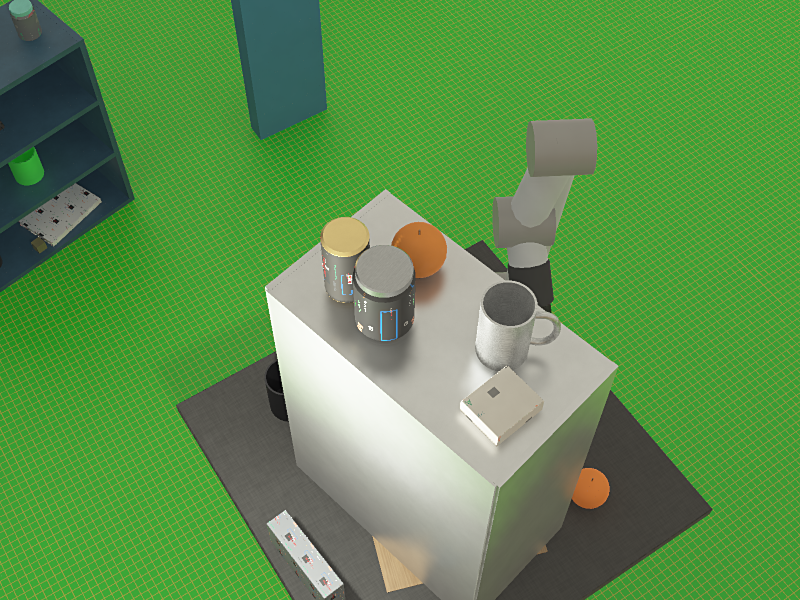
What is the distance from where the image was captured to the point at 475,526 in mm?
1535

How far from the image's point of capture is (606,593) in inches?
109.63

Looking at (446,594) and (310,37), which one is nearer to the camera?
(446,594)

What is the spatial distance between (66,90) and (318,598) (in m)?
1.840

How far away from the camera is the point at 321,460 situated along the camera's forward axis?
190.2 cm

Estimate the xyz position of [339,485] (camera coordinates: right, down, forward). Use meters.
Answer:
(-0.107, 0.328, 1.920)

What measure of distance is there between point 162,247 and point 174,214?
0.131 metres

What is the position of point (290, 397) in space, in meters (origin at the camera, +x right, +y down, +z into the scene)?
(-0.181, 0.161, 1.795)

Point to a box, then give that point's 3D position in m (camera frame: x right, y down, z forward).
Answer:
(304, 559), at (-0.164, 0.445, 1.860)

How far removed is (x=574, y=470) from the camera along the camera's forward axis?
1723mm

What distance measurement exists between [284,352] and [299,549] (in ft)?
1.326

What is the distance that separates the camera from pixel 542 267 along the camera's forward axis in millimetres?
1792

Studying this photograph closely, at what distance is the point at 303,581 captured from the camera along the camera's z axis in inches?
75.22

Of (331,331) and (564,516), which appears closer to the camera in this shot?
(331,331)

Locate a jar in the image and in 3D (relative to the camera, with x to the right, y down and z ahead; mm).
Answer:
(384, 292), at (-20, -10, 1400)

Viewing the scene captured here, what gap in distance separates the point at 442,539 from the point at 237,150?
2.173m

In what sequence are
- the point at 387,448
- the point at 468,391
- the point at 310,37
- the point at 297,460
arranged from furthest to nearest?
1. the point at 310,37
2. the point at 297,460
3. the point at 387,448
4. the point at 468,391

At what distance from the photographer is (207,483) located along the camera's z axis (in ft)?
9.654

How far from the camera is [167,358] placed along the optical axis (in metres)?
3.154
